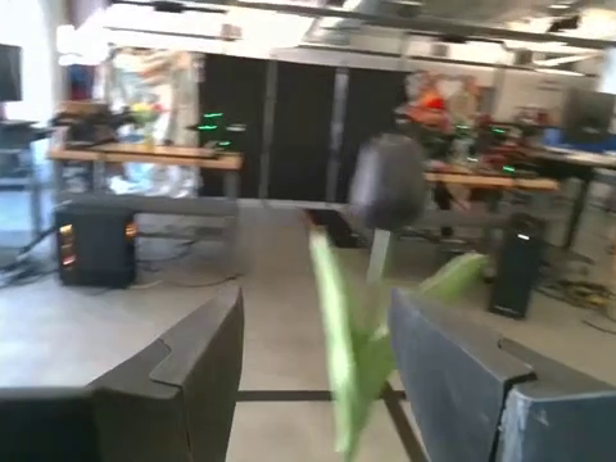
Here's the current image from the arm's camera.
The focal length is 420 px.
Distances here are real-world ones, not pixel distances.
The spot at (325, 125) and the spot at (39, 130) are 2.80 m apart.
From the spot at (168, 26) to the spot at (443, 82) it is 3.06 m.
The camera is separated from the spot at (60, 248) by 2.60 m.
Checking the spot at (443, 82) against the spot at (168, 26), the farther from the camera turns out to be the spot at (443, 82).
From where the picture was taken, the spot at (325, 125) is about 4.65 m away.
